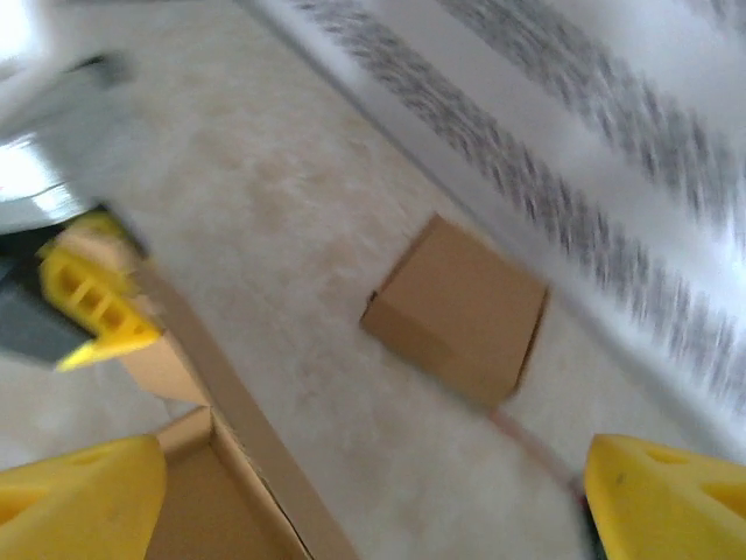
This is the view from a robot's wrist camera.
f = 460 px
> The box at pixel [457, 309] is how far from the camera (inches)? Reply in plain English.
The distance from the camera to the box at pixel [457, 309] is 17.0 inches.
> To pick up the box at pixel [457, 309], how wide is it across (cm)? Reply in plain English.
The width of the box at pixel [457, 309] is 14.9 centimeters.
